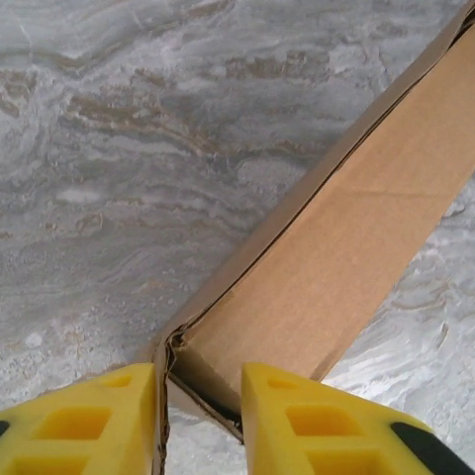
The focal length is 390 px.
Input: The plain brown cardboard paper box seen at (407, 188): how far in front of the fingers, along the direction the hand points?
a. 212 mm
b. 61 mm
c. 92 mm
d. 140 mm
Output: c. 92 mm
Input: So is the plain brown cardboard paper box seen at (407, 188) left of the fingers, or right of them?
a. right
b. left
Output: a. right
